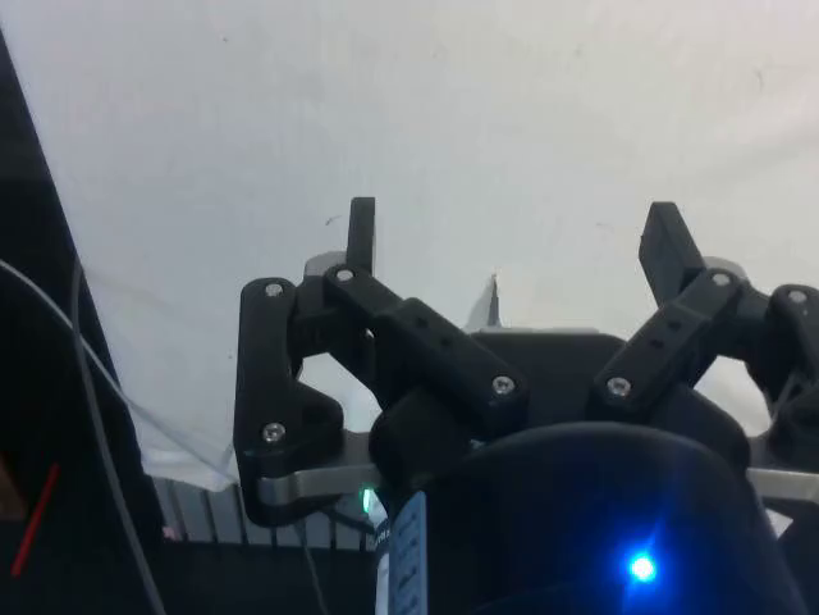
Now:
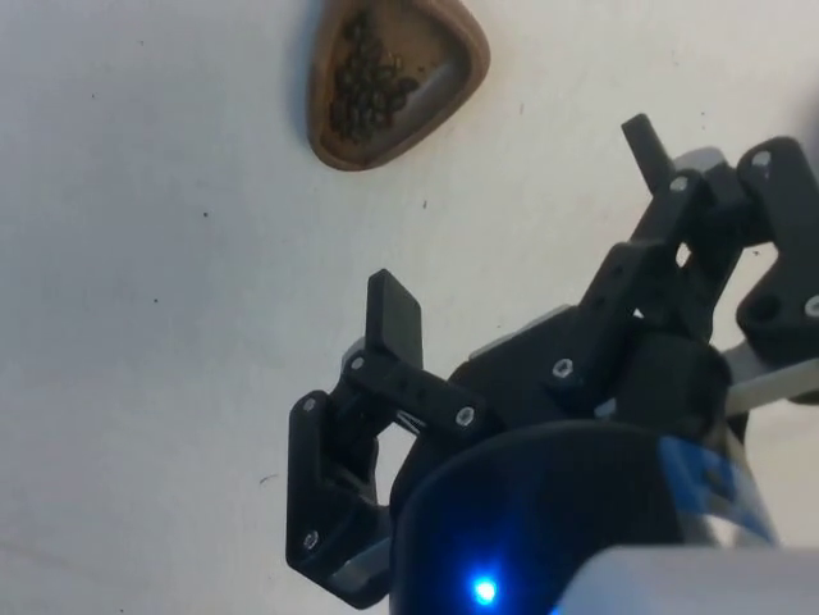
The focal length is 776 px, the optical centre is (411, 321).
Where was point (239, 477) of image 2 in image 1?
[309, 218]
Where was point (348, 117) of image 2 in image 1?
out of view
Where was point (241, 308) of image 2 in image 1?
[291, 43]
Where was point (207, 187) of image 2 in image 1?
out of view
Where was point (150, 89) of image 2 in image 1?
out of view
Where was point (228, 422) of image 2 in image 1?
[293, 161]
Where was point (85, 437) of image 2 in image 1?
[184, 180]
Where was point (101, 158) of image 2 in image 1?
out of view
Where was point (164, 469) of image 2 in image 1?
[248, 211]
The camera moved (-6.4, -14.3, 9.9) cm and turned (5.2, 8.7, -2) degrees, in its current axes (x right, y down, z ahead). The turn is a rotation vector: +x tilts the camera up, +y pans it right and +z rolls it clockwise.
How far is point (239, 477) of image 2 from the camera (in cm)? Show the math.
Same point in image 1: (309, 218)
Lens distortion: small
Corrected for the turn = (309, 218) rotated by (-5.2, -8.7, 2) degrees = (190, 281)
Parallax in y = 281 - 477 = -196 px
Pixels from centre = 281 - 321 = -40 px
Depth = (focal length * move down - pixels from centre * move ahead) / parallax = (776 * (-14.3) - (-40) * 9.9) / (-196) = (-11096.8 - (-396)) / (-196) = -10700.8 / (-196) = 54.6 cm
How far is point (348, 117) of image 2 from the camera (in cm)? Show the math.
Same point in image 1: out of view, so can't triangulate
Depth: about 37.1 cm
